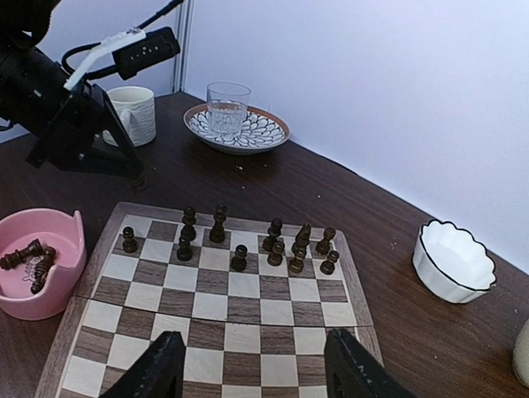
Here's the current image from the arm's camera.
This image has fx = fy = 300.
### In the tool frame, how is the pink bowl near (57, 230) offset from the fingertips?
22.3 cm left; 7.8 cm down; 18.6 cm forward

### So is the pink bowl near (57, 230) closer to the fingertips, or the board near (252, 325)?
board

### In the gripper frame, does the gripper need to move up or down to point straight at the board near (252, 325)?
down

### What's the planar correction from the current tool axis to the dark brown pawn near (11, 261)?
25.4 cm left; 8.2 cm down

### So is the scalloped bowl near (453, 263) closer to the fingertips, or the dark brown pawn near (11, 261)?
dark brown pawn

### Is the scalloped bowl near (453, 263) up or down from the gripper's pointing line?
down

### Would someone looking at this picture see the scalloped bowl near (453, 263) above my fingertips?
yes

